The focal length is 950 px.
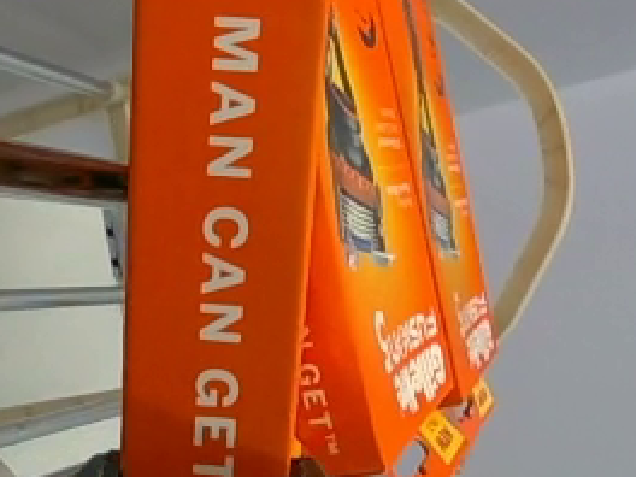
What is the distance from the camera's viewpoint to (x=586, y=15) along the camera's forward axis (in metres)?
0.634

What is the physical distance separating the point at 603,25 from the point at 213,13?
583 millimetres

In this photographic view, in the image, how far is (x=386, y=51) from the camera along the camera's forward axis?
12.70 inches

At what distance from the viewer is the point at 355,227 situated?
0.247 metres

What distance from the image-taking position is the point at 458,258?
37.7cm

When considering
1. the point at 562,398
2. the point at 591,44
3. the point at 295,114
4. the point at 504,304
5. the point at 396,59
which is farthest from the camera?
the point at 562,398

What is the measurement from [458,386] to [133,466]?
218mm

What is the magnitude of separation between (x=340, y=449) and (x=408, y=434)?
34mm

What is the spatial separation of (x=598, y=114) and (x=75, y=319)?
0.461m

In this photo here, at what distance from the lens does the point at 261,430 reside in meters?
0.128

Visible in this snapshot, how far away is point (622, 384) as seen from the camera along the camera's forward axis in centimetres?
78.2

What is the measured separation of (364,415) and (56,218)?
0.620 metres

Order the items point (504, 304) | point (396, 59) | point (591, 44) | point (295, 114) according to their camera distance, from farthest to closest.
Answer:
point (591, 44)
point (504, 304)
point (396, 59)
point (295, 114)

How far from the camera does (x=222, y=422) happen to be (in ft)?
0.418

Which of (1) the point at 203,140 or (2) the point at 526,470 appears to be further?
(2) the point at 526,470

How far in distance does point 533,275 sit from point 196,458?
354mm

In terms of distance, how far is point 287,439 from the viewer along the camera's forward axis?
0.128m

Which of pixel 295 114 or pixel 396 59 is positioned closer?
pixel 295 114

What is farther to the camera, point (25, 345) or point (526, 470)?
point (526, 470)

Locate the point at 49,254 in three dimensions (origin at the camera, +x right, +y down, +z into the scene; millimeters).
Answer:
(-222, 13, 774)

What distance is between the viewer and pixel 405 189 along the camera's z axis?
1.019 ft

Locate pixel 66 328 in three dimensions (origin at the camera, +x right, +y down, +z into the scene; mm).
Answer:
(-209, 75, 771)

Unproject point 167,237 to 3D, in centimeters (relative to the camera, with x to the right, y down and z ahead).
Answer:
(-2.0, 0.0, 12.5)
